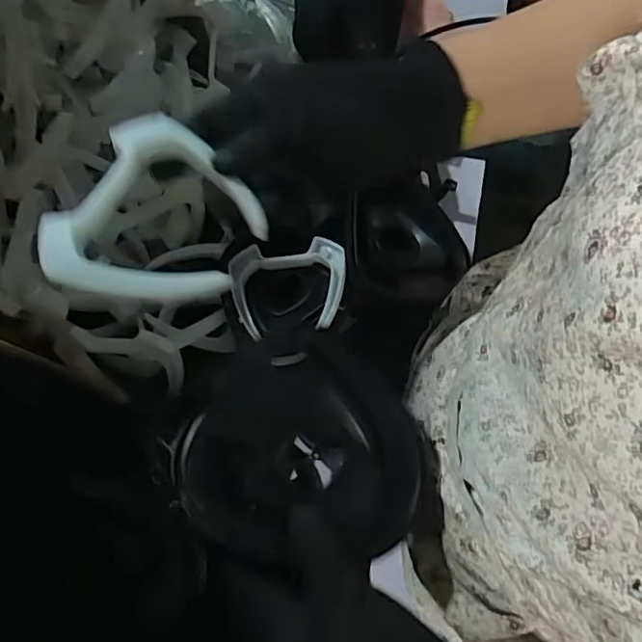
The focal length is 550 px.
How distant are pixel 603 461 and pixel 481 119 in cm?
20.4

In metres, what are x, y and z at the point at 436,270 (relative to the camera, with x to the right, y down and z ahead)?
(0.110, -0.048, 0.521)

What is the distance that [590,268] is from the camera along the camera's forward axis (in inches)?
7.88

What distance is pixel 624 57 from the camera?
8.42 inches

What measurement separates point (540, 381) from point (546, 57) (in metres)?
0.19

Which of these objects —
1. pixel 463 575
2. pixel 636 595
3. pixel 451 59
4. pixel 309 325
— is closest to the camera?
pixel 636 595

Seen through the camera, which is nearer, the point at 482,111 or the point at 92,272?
the point at 92,272

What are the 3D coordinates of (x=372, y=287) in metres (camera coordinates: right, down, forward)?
(0.047, -0.031, 0.501)

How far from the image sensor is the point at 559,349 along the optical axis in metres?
0.22

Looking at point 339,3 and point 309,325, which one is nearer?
point 309,325

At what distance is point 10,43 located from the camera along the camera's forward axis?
1.352 feet

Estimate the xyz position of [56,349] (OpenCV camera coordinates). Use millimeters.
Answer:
(-237, 25, 488)

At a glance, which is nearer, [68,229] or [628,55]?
[628,55]

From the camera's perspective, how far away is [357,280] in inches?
19.69

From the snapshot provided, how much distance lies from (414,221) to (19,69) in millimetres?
364

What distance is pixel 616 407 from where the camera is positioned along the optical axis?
0.19 meters

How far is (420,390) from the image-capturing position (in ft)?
1.27

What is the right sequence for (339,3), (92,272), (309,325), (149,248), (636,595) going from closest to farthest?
(636,595), (92,272), (309,325), (149,248), (339,3)

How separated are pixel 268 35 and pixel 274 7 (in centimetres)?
4.1

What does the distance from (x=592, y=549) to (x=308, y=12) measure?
62.1 centimetres

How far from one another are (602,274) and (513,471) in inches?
4.03

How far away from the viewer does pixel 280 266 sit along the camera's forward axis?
20.76 inches

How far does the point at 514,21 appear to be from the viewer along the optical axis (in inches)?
12.28
